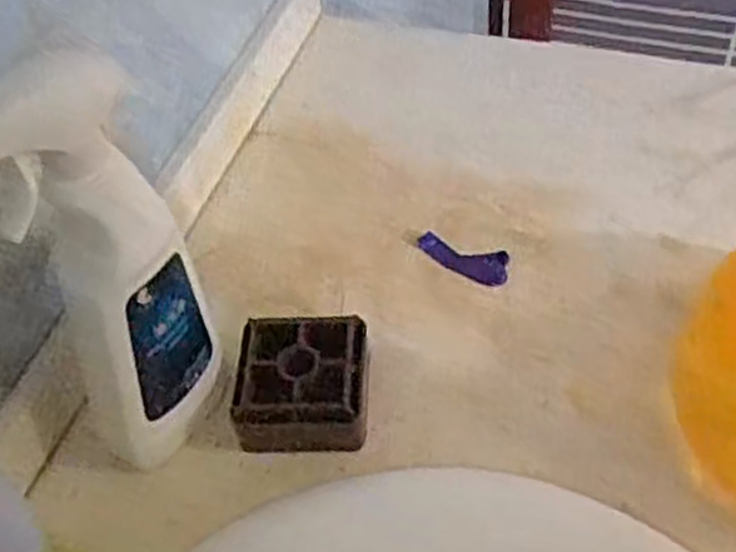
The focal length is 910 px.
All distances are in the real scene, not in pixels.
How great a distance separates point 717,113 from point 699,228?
0.423 feet

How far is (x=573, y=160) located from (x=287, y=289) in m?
0.251

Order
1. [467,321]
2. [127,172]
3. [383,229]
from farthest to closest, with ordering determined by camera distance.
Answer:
1. [383,229]
2. [467,321]
3. [127,172]

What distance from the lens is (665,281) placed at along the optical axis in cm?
63.9

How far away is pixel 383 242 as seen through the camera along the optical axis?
0.683 m

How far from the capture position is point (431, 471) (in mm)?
550

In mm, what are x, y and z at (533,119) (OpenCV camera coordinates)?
(138, -130, 746)

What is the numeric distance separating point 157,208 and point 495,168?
1.067 feet

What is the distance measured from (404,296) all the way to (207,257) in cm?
15.0

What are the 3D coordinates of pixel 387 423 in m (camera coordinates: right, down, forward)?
(0.012, 0.092, 0.574)

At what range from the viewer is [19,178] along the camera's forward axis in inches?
15.44

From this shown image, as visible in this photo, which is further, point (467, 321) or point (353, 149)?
point (353, 149)

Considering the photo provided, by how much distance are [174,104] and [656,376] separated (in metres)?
0.390

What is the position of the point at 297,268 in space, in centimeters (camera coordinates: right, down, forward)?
(-5.2, -0.6, 67.4)

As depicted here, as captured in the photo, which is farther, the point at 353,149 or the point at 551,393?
the point at 353,149

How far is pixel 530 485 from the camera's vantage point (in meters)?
0.538

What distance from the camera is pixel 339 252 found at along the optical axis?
68.1 centimetres

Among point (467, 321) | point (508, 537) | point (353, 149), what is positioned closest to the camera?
point (508, 537)

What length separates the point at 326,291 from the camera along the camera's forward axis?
0.658 m

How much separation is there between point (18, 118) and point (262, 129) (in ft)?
1.313

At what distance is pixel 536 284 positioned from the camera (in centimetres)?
64.1

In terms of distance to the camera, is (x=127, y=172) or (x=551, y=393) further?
(x=551, y=393)

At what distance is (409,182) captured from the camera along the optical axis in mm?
722
